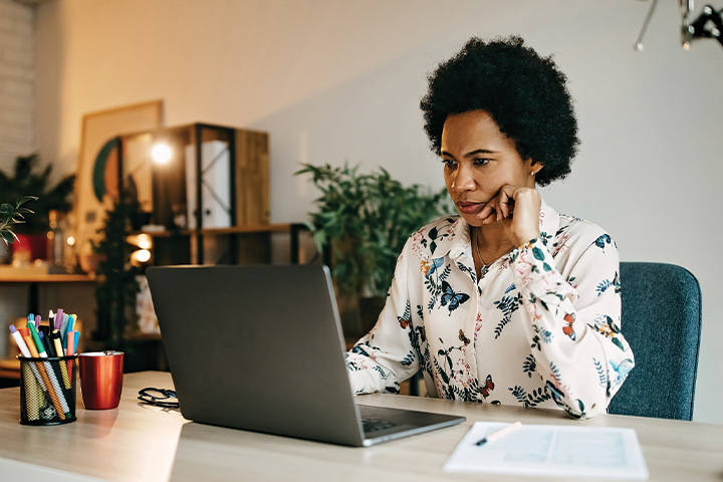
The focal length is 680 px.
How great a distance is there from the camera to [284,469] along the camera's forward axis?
2.53 feet

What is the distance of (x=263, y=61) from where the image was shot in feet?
10.6

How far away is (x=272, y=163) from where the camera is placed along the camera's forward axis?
126 inches

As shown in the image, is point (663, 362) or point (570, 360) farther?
point (663, 362)

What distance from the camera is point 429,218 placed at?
248 cm

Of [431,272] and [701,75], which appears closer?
[431,272]

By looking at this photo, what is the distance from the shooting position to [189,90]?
351 cm

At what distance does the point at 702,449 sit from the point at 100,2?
402cm

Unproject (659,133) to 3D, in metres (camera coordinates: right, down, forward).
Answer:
(0.94, -0.34, 2.16)

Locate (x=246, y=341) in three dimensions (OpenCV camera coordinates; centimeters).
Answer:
(-15, 13, 91)

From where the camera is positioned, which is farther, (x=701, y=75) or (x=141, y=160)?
(x=141, y=160)

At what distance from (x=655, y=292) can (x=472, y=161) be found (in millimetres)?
458

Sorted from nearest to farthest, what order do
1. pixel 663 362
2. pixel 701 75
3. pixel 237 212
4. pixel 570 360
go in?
pixel 570 360 → pixel 663 362 → pixel 701 75 → pixel 237 212

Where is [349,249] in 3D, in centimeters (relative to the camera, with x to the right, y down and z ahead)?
(-4, 3, 263)

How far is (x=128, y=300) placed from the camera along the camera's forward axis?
330 cm

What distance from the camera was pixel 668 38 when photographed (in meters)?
2.14

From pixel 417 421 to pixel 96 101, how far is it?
3.58 metres

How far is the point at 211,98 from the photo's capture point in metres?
3.42

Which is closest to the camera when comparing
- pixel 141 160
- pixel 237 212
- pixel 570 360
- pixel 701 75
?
pixel 570 360

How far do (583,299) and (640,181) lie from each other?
113cm

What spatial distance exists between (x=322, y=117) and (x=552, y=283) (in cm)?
205

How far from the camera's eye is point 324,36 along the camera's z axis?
300 centimetres

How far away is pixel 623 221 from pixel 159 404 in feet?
5.35
